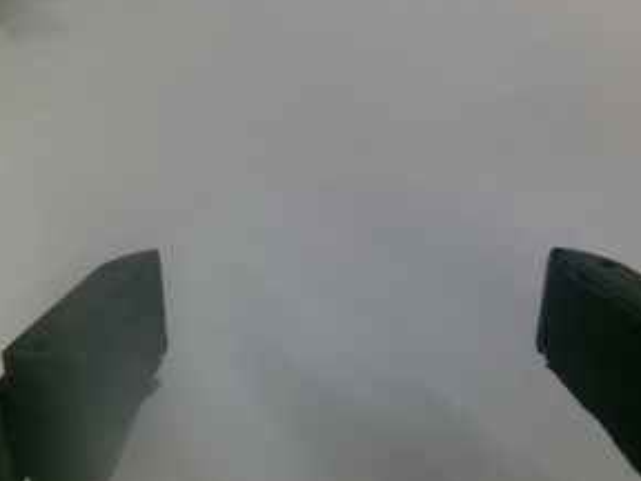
The point at (484, 114) is at a depth of 0.21 meters.
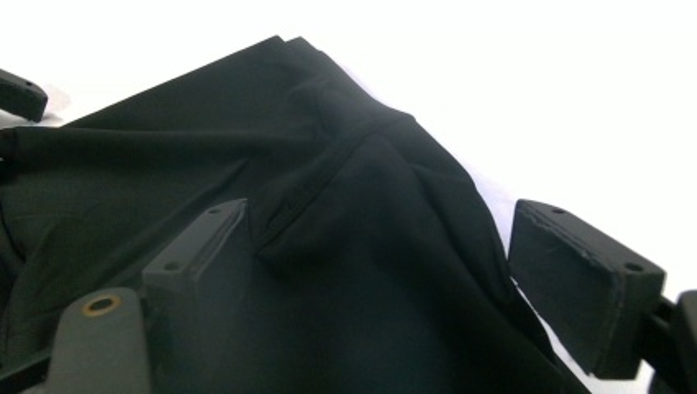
The point at (262, 143) is at a depth of 0.18 meters.
